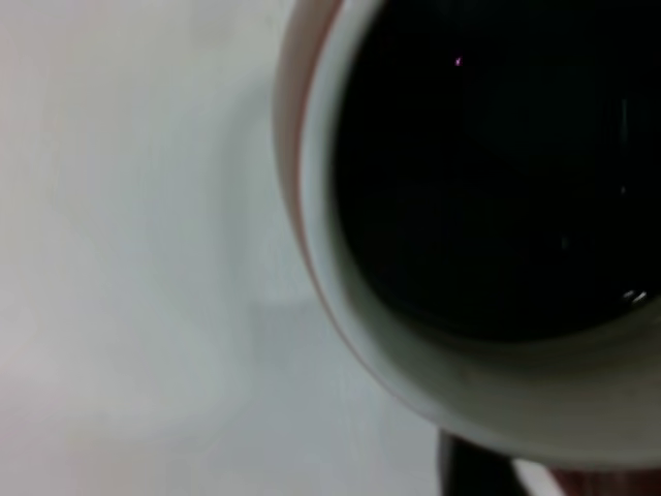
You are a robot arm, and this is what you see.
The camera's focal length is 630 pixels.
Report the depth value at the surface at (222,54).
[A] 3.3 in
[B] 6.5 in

[B] 6.5 in

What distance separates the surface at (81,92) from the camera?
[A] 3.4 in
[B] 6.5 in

[B] 6.5 in

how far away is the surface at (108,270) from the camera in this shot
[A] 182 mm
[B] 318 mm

[A] 182 mm

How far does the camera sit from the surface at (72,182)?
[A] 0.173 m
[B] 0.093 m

[A] 0.173 m

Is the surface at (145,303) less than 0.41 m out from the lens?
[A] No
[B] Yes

[B] Yes

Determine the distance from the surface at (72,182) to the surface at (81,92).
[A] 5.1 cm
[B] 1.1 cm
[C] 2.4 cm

[C] 2.4 cm

